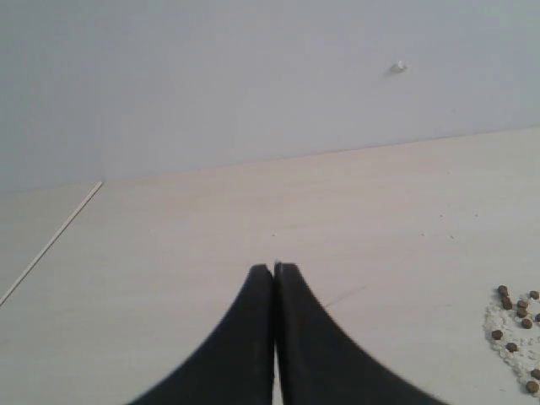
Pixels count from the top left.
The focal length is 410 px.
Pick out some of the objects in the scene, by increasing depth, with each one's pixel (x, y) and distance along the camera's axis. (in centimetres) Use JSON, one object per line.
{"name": "small brown ball", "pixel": [521, 312], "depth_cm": 35.0}
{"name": "small brown ball", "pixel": [506, 303], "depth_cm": 36.1}

